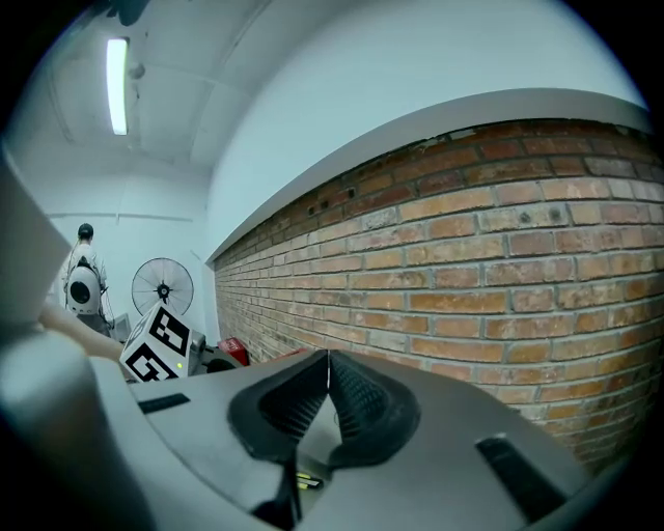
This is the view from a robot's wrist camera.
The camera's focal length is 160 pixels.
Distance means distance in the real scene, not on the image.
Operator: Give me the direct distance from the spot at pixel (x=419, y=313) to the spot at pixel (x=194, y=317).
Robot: 2.688 meters
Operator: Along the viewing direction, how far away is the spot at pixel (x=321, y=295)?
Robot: 0.571 meters
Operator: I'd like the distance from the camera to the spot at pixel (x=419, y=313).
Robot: 0.351 meters
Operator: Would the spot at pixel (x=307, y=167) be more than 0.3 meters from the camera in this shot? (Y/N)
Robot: Y
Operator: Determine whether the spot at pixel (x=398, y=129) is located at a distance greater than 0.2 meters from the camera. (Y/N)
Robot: Y
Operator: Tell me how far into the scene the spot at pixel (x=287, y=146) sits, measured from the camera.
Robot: 0.491 meters
